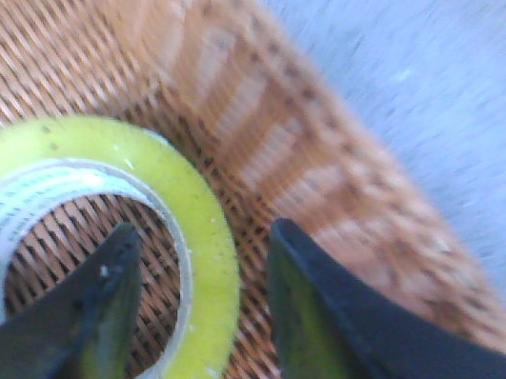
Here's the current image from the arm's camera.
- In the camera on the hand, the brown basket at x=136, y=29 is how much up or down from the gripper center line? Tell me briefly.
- A correction of 45 mm up.
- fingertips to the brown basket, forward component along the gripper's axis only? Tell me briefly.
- It's 124 mm.
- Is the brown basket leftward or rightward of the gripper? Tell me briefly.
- Left!
